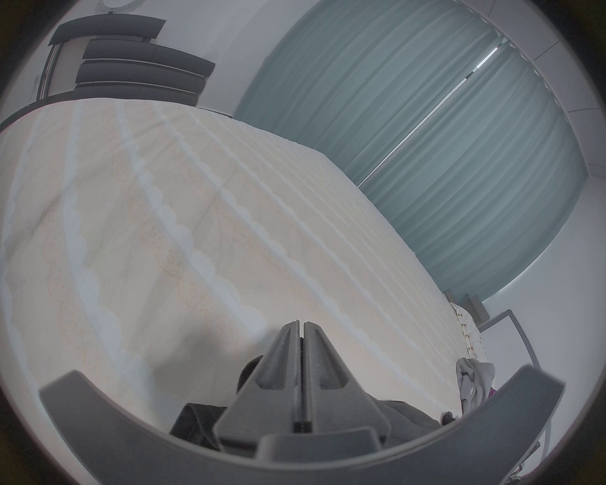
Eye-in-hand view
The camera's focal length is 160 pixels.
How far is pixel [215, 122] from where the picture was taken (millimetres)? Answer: Pixel [215, 122] sits about 296 millimetres away.
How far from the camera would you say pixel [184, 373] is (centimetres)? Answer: It's roughly 6.4 centimetres from the lens.
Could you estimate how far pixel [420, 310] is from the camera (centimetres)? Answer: It's 37.1 centimetres away.
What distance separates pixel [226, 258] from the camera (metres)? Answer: I'd estimate 0.130 metres.
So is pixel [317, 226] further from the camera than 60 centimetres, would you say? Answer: No.
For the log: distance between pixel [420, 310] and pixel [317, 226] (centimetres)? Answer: roughly 38.2 centimetres
